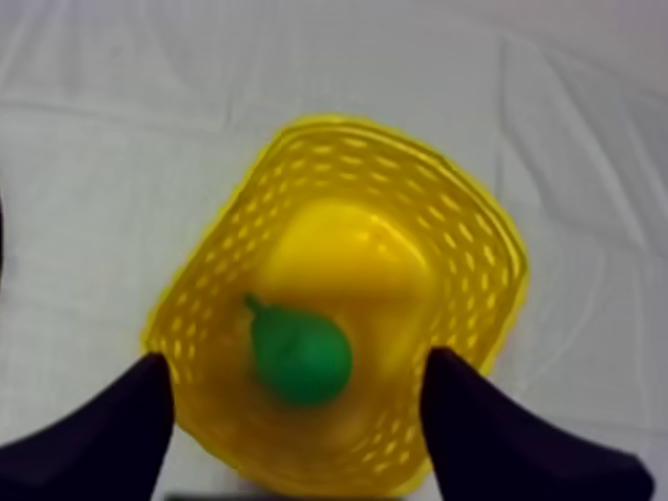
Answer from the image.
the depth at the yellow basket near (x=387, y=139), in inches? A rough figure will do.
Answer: Approx. 12 inches
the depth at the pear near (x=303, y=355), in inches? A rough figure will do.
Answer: Approx. 13 inches
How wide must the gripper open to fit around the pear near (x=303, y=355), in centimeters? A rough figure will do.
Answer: Approx. 7 centimeters
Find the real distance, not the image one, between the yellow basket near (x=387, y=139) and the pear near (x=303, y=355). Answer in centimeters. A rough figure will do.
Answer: Approx. 15 centimeters
